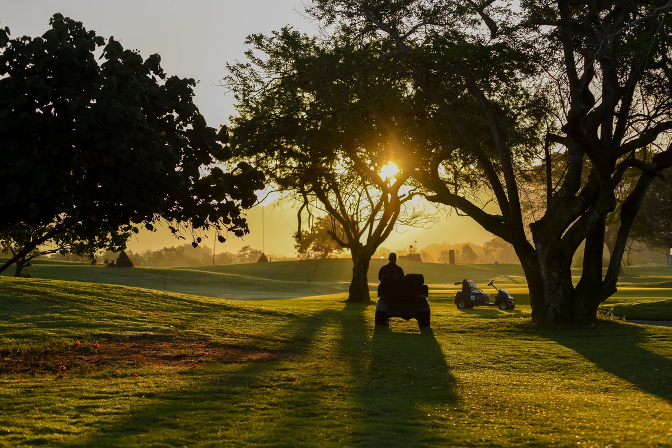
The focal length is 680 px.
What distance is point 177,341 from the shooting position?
15.6 metres

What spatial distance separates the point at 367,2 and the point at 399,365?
39.2 feet

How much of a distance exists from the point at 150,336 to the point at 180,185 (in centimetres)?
683

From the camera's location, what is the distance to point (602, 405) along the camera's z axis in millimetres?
8547

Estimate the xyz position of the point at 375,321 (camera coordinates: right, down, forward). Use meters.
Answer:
(1.19, 2.98, 20.65)

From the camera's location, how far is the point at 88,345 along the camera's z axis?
47.1 feet

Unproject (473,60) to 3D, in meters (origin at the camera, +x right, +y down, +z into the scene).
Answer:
(3.84, -4.58, 18.98)

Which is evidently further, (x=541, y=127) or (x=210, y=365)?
(x=541, y=127)

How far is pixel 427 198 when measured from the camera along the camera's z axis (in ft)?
77.6

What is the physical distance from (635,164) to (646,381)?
349 inches

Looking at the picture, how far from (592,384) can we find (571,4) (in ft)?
41.5

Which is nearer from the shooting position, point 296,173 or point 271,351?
point 271,351

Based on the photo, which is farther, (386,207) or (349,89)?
(386,207)

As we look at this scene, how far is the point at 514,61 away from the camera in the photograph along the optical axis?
19.7m

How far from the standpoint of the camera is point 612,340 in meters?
17.0

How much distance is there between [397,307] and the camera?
19.7 m

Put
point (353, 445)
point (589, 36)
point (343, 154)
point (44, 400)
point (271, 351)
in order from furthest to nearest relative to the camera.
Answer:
point (343, 154), point (589, 36), point (271, 351), point (44, 400), point (353, 445)

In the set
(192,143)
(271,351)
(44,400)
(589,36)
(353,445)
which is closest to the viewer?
(353,445)

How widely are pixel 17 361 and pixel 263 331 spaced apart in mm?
7455

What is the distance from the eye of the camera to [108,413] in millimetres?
8004

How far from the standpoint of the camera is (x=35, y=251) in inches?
697

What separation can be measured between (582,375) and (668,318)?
1543 centimetres

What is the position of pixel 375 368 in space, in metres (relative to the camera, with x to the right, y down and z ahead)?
(0.70, 2.57, 12.04)
